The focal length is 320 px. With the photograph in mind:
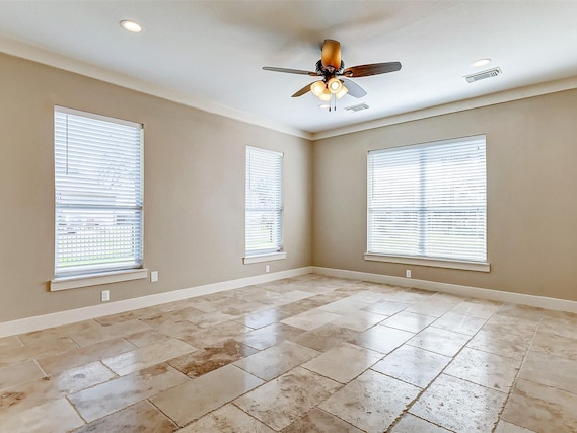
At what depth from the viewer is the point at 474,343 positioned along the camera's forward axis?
3001 mm

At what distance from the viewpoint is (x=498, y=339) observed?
310cm

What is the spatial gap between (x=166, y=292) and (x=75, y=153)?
2.07 m

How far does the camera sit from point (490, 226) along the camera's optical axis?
455 centimetres

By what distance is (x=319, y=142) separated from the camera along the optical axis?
670 centimetres

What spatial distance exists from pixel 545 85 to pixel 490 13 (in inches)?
84.6

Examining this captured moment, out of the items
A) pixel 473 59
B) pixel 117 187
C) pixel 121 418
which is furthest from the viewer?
pixel 117 187

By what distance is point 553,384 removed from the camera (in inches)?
89.0

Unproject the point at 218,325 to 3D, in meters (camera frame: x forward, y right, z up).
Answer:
(3.57, -0.77, -1.20)

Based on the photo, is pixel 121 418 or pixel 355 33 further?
pixel 355 33

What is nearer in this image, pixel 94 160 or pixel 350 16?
pixel 350 16

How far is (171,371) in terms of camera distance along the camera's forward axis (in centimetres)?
252

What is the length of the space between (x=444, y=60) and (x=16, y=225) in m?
4.85

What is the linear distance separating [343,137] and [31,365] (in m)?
5.57

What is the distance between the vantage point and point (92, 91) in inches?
150

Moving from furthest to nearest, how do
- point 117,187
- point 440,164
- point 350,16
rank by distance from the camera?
point 440,164 > point 117,187 > point 350,16

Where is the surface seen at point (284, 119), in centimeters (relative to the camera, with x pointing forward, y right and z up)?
(576, -7, 174)

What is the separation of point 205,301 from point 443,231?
380 cm

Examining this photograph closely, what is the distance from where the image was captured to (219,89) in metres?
4.42

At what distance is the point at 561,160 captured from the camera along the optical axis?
4.01 m

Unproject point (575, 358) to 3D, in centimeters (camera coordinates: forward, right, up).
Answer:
(266, 245, -121)

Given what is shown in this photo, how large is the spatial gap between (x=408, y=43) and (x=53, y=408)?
4.11m

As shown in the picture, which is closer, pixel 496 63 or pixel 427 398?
pixel 427 398
